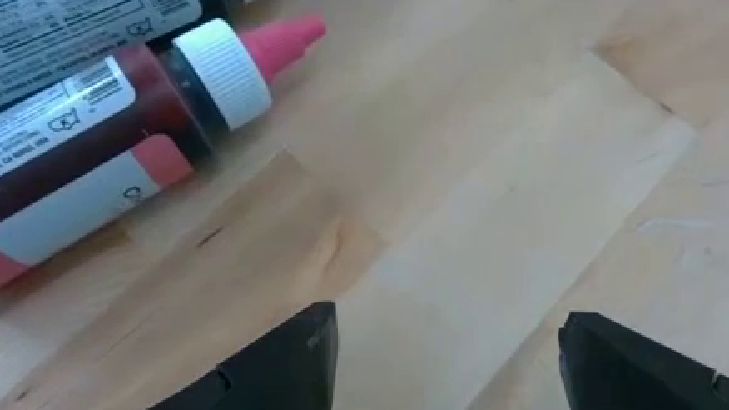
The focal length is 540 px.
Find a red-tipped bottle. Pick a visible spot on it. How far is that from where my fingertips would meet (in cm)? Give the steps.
Where the fingertips would meet: at (452, 328), depth ≈ 11.0 cm
Red-tipped bottle: at (29, 180), depth ≈ 12.0 cm
Forward = object depth - fingertip depth = 12.0 - 11.0 = 1.0 cm
Right of the fingertips ≈ -9.4 cm
Down from the fingertips ≈ -3.1 cm
Straight-line distance = sqrt(forward^2 + right^2 + down^2) = sqrt(1.0^2 + (-9.4)^2 + (-3.1)^2) = 9.9 cm
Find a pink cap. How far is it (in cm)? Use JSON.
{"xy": [277, 42], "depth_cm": 14.7}
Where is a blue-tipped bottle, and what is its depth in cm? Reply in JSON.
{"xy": [0, 37], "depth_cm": 13.4}
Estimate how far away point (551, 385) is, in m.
0.139
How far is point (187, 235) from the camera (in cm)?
15.0
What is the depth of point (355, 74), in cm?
17.0
